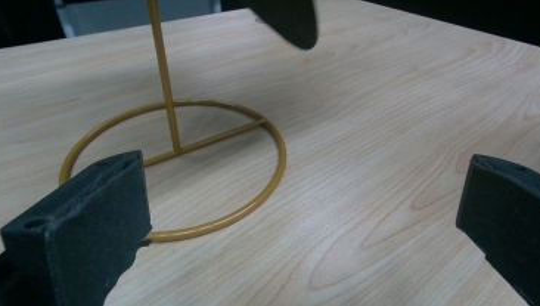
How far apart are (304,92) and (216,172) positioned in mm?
147

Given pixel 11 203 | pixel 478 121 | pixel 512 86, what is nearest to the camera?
pixel 11 203

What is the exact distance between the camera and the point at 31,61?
384 millimetres

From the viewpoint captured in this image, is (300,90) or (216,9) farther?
(216,9)

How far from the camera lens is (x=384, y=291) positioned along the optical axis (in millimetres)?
158

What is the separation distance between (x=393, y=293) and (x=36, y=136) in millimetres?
283

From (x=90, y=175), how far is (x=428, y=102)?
12.53 inches

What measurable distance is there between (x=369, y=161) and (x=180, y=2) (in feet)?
5.858

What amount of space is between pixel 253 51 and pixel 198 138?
20.5 centimetres

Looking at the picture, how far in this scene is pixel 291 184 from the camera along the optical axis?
8.64 inches

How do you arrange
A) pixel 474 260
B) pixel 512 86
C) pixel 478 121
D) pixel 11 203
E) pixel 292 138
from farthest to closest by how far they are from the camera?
pixel 512 86
pixel 478 121
pixel 292 138
pixel 11 203
pixel 474 260

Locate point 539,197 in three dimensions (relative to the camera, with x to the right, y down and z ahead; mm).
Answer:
(56, 9, 65)

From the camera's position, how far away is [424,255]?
17.5cm

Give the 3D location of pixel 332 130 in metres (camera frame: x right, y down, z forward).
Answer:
(0.053, -0.019, 0.273)

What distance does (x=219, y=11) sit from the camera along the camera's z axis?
1.814m

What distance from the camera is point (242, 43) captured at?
1.460ft

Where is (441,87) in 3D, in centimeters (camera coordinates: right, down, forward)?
(18.7, -7.1, 34.5)

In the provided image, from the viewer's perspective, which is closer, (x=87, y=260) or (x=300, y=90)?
(x=87, y=260)

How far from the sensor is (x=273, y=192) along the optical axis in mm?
212

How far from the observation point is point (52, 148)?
9.77 inches

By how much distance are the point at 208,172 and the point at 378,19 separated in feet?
1.534

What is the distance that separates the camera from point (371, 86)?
34.4cm

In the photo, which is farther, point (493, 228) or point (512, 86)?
point (512, 86)
